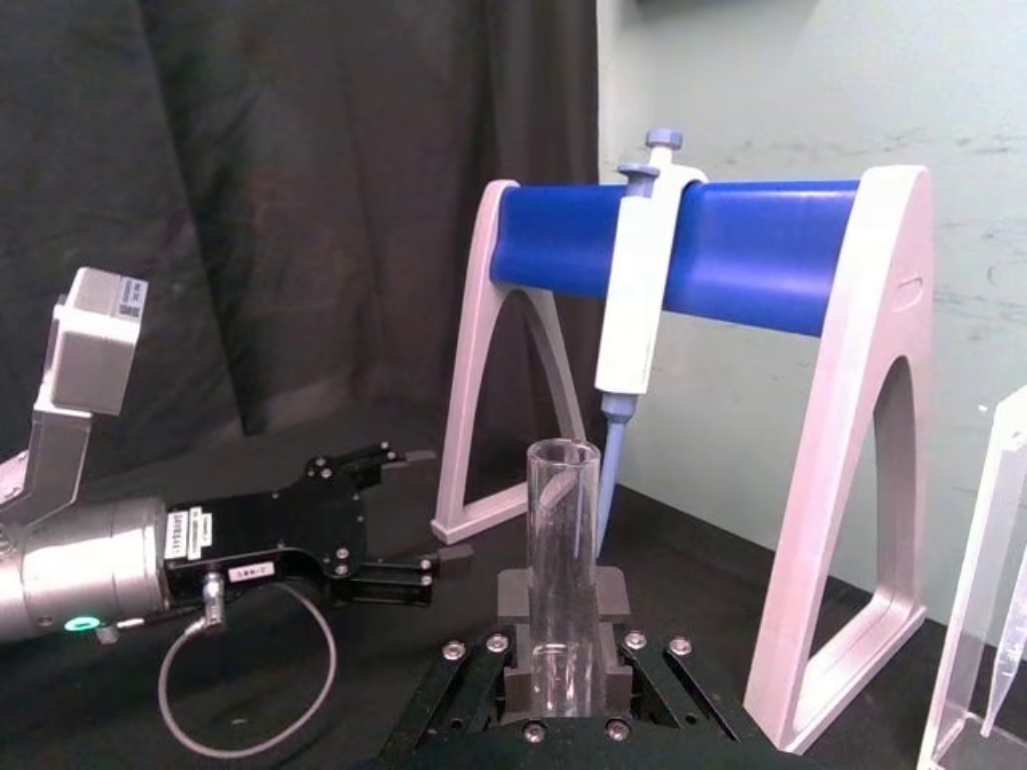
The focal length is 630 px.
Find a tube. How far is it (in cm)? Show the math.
Pixel: (568, 688)
Edges: (528, 579), (594, 577)
Span in pixels = √((594 − 528)² + (579 − 577)²) = 66 px
Real span ≈ 1.5 cm
Distance from the camera = focal length × real span ÷ span in pixels = 630 × 1.5 ÷ 66 = 14.3 cm
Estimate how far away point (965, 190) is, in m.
0.570
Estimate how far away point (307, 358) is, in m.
0.765
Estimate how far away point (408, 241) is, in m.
0.787
